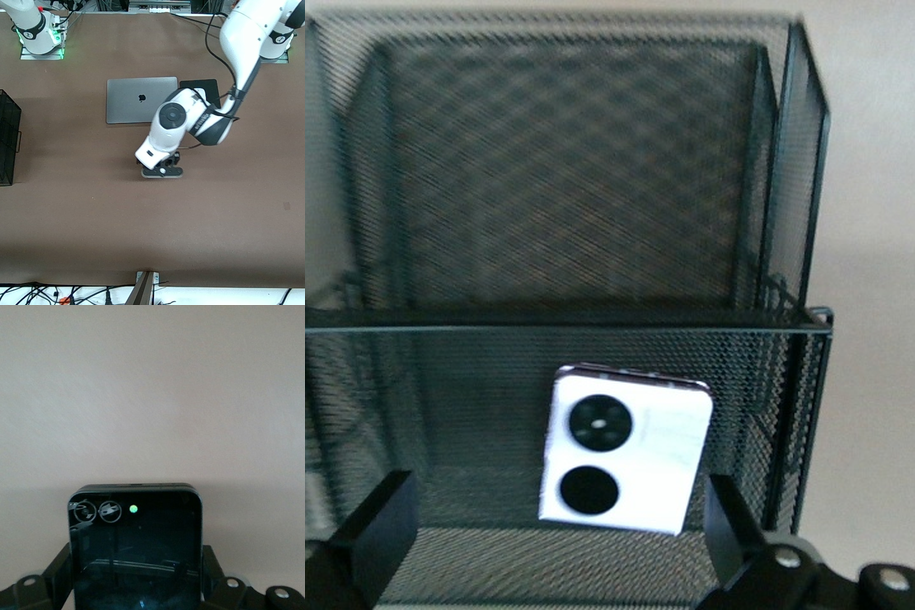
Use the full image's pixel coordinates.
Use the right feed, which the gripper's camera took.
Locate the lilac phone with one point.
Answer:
(627, 467)

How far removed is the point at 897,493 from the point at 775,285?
27.7 centimetres

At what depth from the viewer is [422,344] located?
365 millimetres

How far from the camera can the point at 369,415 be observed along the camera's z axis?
0.996 feet

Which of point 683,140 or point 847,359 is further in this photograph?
point 847,359

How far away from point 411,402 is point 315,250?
15.7 centimetres

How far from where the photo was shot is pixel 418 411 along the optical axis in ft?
1.234

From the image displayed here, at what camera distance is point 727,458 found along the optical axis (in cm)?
36.5

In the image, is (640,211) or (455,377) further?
(455,377)

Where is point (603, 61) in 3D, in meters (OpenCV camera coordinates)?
(-0.004, -0.154, 0.311)

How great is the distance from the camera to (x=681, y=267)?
13.99 inches

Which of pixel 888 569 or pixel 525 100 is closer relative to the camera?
pixel 888 569

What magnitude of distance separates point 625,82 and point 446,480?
33.6cm

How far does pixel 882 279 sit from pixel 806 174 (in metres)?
0.177

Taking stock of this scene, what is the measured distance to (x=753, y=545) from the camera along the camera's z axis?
11.3cm

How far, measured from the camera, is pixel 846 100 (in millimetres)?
325

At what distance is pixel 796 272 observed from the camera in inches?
9.60

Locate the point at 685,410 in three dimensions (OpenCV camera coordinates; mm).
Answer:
(36, 50, 235)
